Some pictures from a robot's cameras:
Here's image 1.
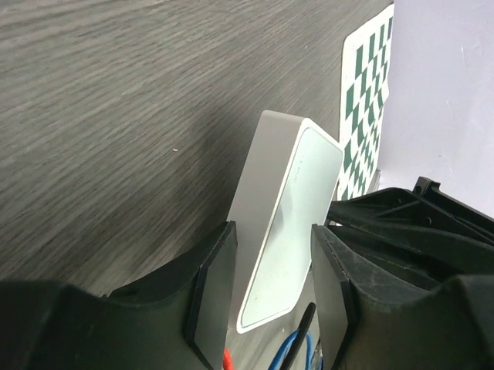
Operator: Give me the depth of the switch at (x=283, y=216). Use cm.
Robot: It's roughly 15.2 cm from the lens.
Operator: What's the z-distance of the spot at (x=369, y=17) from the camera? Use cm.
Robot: The depth is 41.5 cm.
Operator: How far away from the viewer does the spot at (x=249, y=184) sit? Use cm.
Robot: Looks like 14.8 cm.
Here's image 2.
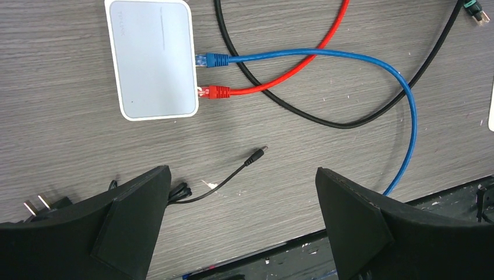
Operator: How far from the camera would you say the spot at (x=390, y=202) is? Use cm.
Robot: It's 9.1 cm away.
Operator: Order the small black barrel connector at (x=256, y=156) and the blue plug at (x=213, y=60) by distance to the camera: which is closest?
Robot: The blue plug is in front.
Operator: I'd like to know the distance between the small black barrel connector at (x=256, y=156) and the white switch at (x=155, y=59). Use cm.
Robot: ~14.1 cm
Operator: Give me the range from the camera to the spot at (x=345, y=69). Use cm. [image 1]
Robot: Around 34.9 cm.
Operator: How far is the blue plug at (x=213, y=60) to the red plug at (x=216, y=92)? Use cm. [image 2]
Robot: It's about 3.1 cm.
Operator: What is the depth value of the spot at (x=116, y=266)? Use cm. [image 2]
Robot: It's roughly 8.8 cm from the lens.
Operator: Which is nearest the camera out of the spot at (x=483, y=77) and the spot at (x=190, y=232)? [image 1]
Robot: The spot at (x=190, y=232), by the look of it.
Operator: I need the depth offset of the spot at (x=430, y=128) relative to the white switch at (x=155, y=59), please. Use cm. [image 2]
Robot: The spot at (x=430, y=128) sits 13.9 cm further back.
